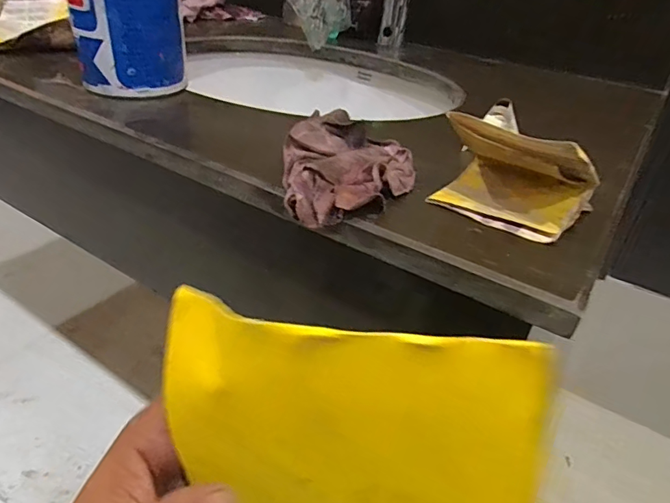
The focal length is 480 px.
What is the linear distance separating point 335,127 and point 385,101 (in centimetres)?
42.4

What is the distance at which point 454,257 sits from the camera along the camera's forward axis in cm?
28.6

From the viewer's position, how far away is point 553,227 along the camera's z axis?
0.311 meters

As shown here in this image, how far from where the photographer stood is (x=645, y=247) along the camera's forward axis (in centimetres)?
104.4

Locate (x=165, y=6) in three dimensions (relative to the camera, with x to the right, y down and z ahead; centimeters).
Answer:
(-16.0, -23.2, 45.6)

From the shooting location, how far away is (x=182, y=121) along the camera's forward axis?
517 mm

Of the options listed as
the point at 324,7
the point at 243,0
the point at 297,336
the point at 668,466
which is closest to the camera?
the point at 297,336

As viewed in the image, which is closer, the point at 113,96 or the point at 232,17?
the point at 113,96

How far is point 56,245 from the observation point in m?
1.566

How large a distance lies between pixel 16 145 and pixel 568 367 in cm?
194.2

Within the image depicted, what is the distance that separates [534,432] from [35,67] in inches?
26.79

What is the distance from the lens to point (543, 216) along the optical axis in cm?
32.4

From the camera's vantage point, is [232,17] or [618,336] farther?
[618,336]

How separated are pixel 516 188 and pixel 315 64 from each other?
539 mm

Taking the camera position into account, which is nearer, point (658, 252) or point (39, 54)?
point (39, 54)

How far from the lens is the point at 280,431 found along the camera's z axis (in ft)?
0.624

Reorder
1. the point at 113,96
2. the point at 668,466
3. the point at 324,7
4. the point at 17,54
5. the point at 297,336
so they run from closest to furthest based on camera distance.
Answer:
1. the point at 297,336
2. the point at 113,96
3. the point at 17,54
4. the point at 324,7
5. the point at 668,466

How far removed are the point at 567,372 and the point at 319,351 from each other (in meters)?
1.400

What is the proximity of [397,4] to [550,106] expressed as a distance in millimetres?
289

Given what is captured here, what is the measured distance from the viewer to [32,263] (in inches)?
60.04

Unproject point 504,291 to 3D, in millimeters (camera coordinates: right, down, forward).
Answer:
(93, 22, 266)

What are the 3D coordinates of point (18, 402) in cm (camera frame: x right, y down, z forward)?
(-73.6, 35.1, 112.1)

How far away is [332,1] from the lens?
0.748 m
